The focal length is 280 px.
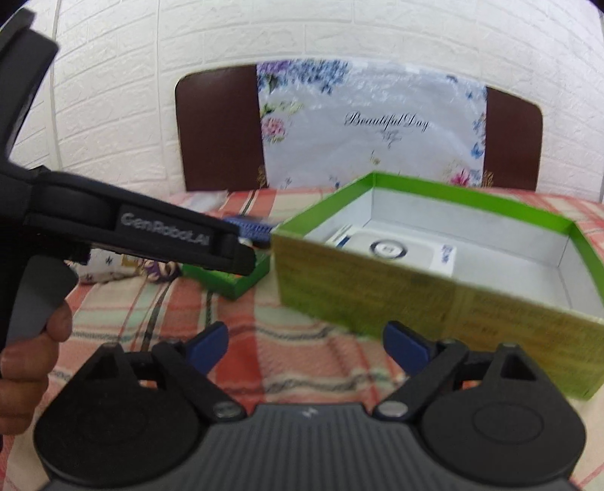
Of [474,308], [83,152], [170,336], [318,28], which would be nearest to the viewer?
[474,308]

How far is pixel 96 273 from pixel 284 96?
41.2cm

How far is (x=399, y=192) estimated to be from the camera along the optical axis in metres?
0.332

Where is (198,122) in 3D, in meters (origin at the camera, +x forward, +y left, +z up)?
(0.459, 0.211, 0.263)

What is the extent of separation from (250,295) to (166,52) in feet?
1.718

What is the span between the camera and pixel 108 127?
1.466 feet

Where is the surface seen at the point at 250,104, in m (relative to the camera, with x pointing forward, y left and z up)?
(0.447, 0.107, 0.285)

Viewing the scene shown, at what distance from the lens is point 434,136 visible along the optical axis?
1.596ft

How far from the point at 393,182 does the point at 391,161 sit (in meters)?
0.212

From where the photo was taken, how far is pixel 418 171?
0.523 m

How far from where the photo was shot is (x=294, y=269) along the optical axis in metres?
0.202

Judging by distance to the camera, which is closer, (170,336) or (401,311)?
(401,311)

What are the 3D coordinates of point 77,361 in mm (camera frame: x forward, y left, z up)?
(159, 188, -82)

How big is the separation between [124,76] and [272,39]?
32.0cm

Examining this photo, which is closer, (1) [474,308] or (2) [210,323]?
(1) [474,308]

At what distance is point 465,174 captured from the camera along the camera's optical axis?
52.7 centimetres

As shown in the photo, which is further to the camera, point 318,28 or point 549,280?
point 318,28

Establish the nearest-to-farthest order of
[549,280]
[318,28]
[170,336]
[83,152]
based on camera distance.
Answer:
1. [170,336]
2. [549,280]
3. [318,28]
4. [83,152]

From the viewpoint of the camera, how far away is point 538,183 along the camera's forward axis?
1.772 feet

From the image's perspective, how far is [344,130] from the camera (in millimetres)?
479

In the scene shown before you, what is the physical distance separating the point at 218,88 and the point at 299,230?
1.286 ft

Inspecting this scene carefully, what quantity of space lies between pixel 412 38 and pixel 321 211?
47.0cm

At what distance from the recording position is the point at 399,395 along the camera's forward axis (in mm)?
61
